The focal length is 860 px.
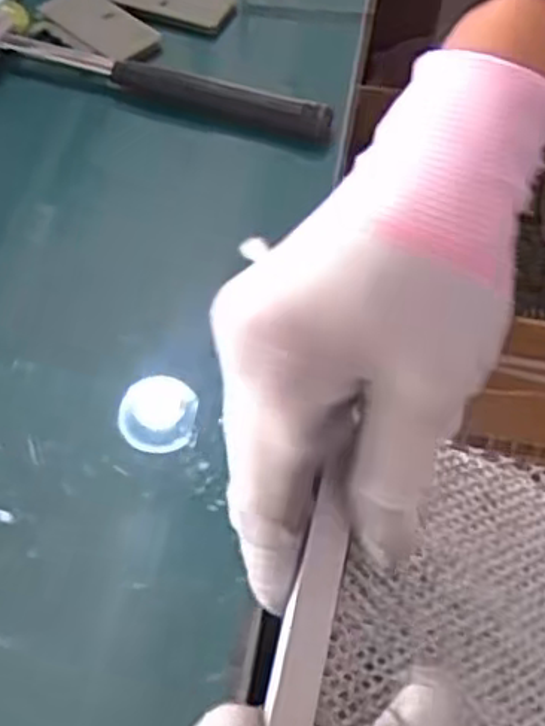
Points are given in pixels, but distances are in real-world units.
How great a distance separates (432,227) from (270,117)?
33.0 centimetres

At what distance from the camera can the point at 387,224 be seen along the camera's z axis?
214 mm

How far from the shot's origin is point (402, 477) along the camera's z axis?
232 millimetres

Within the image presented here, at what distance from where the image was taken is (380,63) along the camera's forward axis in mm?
1180

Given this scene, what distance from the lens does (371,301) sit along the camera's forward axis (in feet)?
0.698

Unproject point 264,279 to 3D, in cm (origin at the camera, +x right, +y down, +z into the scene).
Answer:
(-0.2, -2.2, 22.6)

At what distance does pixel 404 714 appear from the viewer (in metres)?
0.219

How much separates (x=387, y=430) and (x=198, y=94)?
0.354 meters

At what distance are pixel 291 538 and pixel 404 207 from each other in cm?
9.0

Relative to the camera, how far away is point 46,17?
57.3cm

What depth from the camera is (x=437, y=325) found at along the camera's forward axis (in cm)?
22.0

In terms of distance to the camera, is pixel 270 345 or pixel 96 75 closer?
pixel 270 345

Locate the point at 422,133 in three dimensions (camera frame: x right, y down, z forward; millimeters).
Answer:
(40, -61, 222)

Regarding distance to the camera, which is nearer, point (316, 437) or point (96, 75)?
point (316, 437)

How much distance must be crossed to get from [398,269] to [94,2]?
18.14 inches

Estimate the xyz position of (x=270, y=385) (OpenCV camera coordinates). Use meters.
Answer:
(0.000, 0.005, 0.213)

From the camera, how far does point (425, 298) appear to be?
21.7 cm

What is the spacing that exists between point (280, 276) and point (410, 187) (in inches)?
1.60

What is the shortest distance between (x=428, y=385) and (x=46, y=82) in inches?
16.98

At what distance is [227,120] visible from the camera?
528mm
